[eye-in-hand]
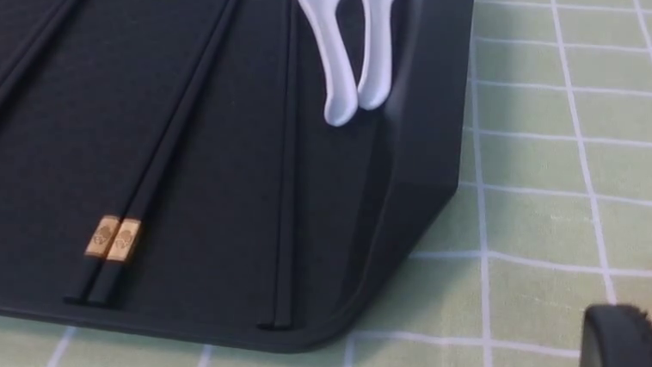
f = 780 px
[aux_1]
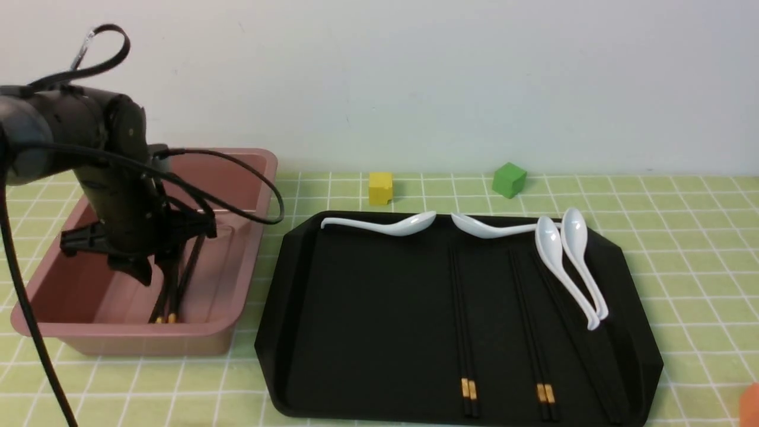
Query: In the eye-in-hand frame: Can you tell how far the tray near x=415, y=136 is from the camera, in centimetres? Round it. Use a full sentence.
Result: From where the picture was taken, the tray near x=415, y=136 is about 31 cm away.
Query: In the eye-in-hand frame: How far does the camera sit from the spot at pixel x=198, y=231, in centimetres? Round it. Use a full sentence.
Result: The distance from the camera to the spot at pixel x=198, y=231 is 31 cm.
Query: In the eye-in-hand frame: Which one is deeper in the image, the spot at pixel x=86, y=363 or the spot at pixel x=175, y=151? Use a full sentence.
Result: Depth comparison of the spot at pixel x=175, y=151 and the spot at pixel x=86, y=363: the farther is the spot at pixel x=175, y=151.
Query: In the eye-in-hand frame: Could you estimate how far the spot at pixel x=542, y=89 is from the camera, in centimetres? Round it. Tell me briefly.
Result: The depth of the spot at pixel x=542, y=89 is 38 cm.
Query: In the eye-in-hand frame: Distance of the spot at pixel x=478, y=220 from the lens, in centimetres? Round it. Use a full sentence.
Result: The distance from the camera to the spot at pixel x=478, y=220 is 32 cm.
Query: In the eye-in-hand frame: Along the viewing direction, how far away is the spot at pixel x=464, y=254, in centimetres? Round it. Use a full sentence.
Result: Seen from the camera, the spot at pixel x=464, y=254 lies at a depth of 30 cm.
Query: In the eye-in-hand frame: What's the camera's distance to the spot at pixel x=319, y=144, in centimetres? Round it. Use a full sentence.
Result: Relative to the camera, the spot at pixel x=319, y=144 sits at a depth of 35 cm.
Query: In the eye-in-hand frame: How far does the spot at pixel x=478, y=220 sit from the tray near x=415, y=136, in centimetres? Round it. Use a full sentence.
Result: A string stretched from the tray near x=415, y=136 to the spot at pixel x=478, y=220 would measure 4 cm.
